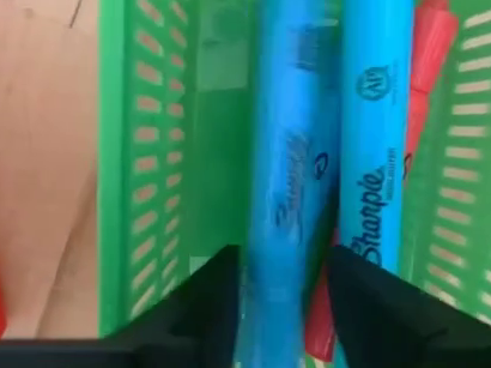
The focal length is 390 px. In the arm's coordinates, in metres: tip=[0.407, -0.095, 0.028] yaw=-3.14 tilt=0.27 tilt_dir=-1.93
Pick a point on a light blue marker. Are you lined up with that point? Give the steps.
Light blue marker: at (284, 182)
Spot straight below the gripper: (287, 265)
Offset right in the picture ≈ -0.003 m
Offset up in the picture ≈ 0.023 m
Picture right, in the arm's axes = (cos(yaw), sin(yaw)) = (cos(-3.14), sin(-3.14)) = (-1.000, -0.002)
Picture up, in the arm's axes = (-sin(yaw), cos(yaw)) = (0.002, -1.000)
Move = offset right × picture right + offset up × picture up = -0.003 × (-1.000, -0.002) + 0.023 × (0.002, -1.000) = (0.003, -0.023) m
Target = tip + move = (0.407, -0.095) + (0.003, -0.023) = (0.410, -0.118) m
Distance to move = √(0.003² + (-0.023)²) = 0.023 m
Lined up (within 0.02 m)? 0.023 ≥ 0.02, so no
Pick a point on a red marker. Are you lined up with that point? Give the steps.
Red marker: at (428, 62)
Spot straight below the gripper: (287, 265)
Offset right in the picture ≈ 0.040 m
Offset up in the picture ≈ 0.057 m
Picture right, in the arm's axes = (cos(yaw), sin(yaw)) = (cos(-3.14), sin(-3.14)) = (-1.000, -0.002)
Picture up, in the arm's axes = (-sin(yaw), cos(yaw)) = (0.002, -1.000)
Move = offset right × picture right + offset up × picture up = 0.040 × (-1.000, -0.002) + 0.057 × (0.002, -1.000) = (-0.040, -0.057) m
Target = tip + move = (0.407, -0.095) + (-0.040, -0.057) = (0.367, -0.152) m
Distance to move = √((-0.040)² + (-0.057)²) = 0.070 m
Lined up (within 0.02 m)? 0.070 ≥ 0.02, so no
